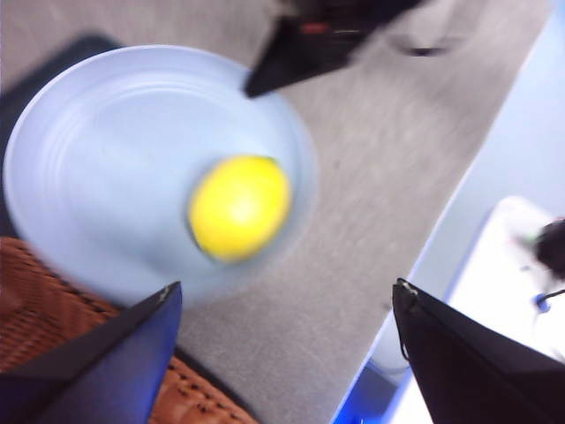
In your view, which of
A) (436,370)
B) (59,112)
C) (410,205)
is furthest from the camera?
(410,205)

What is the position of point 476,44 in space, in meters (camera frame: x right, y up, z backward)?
(0.273, 0.245, -0.588)

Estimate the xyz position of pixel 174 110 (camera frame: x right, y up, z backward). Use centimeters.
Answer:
(-8.6, 7.6, -30.0)

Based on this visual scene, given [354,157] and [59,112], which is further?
[354,157]

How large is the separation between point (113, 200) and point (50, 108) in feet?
0.23

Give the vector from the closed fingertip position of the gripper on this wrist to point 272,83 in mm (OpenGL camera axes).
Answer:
(-12, 118, -150)

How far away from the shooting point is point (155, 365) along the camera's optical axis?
0.329ft

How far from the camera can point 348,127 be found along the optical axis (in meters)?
0.48

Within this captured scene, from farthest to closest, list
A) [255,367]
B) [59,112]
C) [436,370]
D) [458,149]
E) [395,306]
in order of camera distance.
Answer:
[458,149] > [255,367] > [59,112] > [395,306] > [436,370]

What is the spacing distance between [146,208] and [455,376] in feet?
0.83

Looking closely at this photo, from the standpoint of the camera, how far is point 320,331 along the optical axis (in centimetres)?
37.4

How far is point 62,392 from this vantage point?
6.6cm

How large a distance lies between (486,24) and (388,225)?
1.308 ft

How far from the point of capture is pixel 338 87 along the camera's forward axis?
51.2 cm

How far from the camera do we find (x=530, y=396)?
6.4 centimetres

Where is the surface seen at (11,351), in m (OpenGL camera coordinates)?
(-0.221, -0.110, -0.319)

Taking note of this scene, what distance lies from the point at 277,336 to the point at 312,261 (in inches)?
3.20

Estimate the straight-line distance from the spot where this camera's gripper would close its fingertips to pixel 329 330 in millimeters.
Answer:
259

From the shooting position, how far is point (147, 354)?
96mm

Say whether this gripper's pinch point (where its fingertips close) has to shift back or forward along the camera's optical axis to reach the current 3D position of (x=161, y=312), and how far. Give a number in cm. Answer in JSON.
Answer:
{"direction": "back", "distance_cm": 2.5}

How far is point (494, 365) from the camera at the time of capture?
8.0 cm

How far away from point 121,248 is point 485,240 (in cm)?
37.2

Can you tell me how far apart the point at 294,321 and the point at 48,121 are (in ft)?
0.83

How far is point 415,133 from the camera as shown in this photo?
19.58 inches

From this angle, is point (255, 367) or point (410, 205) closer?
point (255, 367)

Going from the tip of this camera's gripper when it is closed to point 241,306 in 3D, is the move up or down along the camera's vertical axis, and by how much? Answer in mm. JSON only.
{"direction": "down", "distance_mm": 60}

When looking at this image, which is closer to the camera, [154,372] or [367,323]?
[154,372]
